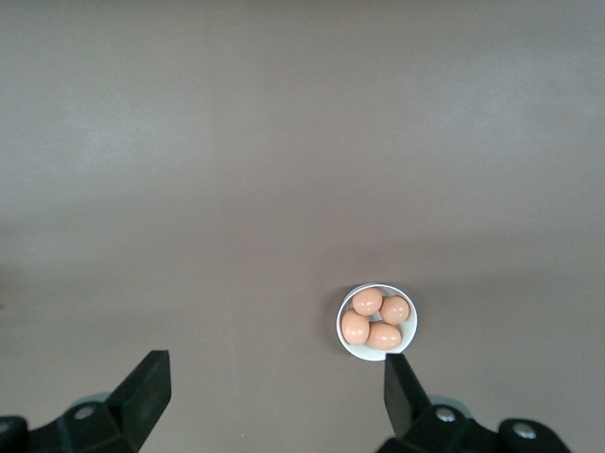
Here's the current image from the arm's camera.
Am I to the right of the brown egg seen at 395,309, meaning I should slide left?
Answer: No.
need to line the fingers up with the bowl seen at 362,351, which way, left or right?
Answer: Should be right.
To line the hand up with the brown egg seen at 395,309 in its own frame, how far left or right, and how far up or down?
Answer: Shift 14.6 cm right and 10.0 cm down.
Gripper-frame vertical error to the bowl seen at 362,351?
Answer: Move 16.7 cm down.
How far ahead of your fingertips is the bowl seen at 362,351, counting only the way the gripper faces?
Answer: Around 36.1 cm forward.
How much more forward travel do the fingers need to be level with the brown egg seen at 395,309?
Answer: 35.5 cm in the pointing direction.
